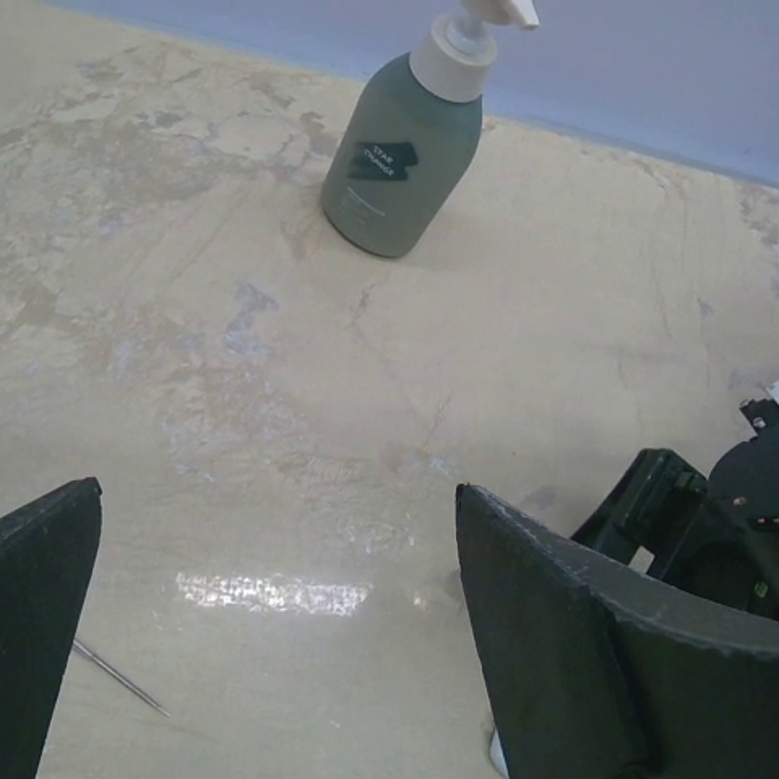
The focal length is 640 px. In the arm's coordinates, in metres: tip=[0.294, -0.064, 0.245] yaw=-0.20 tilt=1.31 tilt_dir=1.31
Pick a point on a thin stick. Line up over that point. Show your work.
Thin stick: at (146, 698)
Where the gripper would land: (188, 619)
Error right in the picture ≈ -0.017 m
Error up in the picture ≈ -0.040 m
Picture right, in the arm's axes = (cos(yaw), sin(yaw)) = (cos(-0.20), sin(-0.20)) = (0.980, -0.199)
Picture up, in the arm's axes = (-sin(yaw), cos(yaw)) = (0.199, 0.980)
Move = error right * picture right + error up * picture up = -0.017 * (0.980, -0.199) + (-0.040) * (0.199, 0.980) = (-0.025, -0.036) m
Target = tip + move = (0.294, -0.064) + (-0.025, -0.036) = (0.269, -0.100) m
Length of the move = sqrt((-0.025)^2 + (-0.036)^2) = 0.044 m
Already lined up (within 0.02 m)? 0.044 >= 0.02, so no
